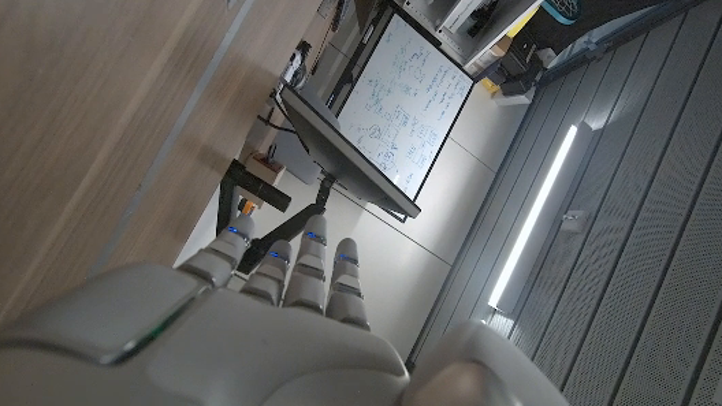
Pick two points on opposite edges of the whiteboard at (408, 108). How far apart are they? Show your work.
Actual span: about 77.0 cm
Edge pixels: (357, 80), (449, 130)
Span in pixels = sqrt((449 - 357)^2 + (130 - 80)^2) = 105 px
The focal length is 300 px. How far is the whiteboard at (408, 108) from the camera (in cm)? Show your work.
Depth = focal length * actual span / span in pixels = 300 * 77.0 / 105 = 220.0 cm
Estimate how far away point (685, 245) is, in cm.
123.8
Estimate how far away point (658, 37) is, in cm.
185.3
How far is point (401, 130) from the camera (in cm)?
221.2
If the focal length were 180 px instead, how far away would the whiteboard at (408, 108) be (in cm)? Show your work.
Depth = focal length * actual span / span in pixels = 180 * 77.0 / 105 = 132.0 cm
